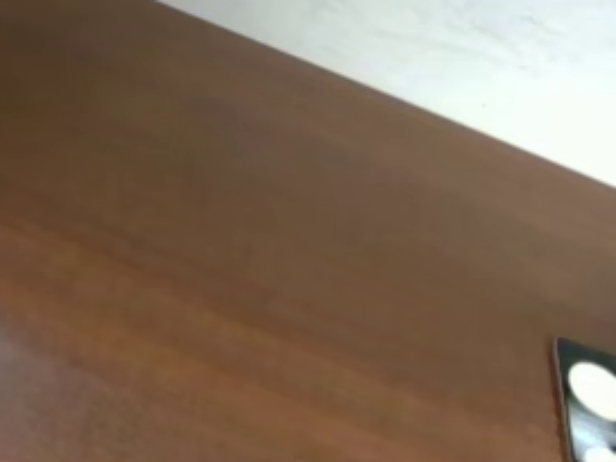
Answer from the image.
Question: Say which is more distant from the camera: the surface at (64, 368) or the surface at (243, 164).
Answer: The surface at (243, 164), I'd say.

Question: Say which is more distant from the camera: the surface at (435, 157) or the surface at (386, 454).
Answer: The surface at (435, 157), I'd say.

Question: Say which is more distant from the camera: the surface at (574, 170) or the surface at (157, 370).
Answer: The surface at (574, 170), I'd say.

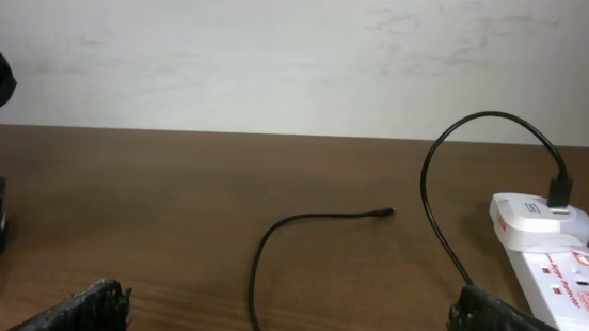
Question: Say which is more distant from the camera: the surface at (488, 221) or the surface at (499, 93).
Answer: The surface at (499, 93), I'd say.

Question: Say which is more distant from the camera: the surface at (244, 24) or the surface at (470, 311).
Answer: The surface at (244, 24), I'd say.

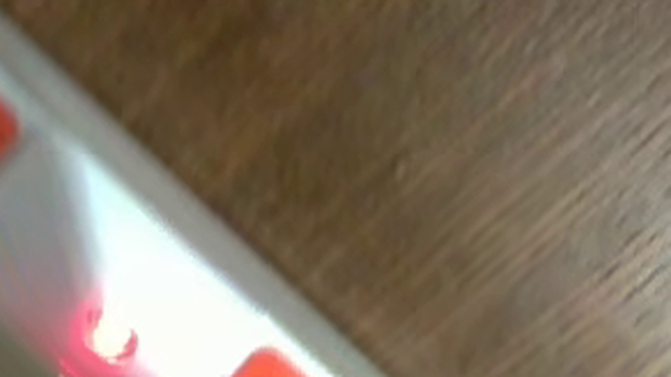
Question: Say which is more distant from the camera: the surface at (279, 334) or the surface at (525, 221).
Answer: The surface at (525, 221), I'd say.

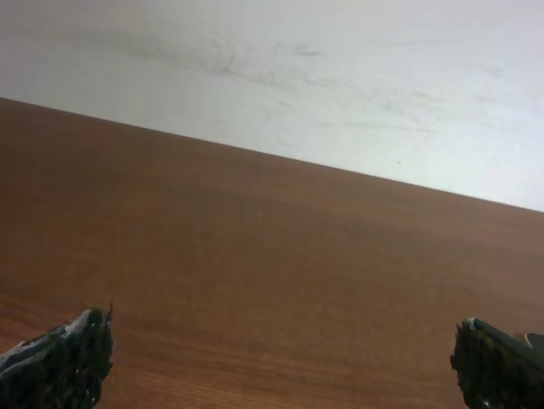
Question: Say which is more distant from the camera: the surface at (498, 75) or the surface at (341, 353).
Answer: The surface at (498, 75), I'd say.

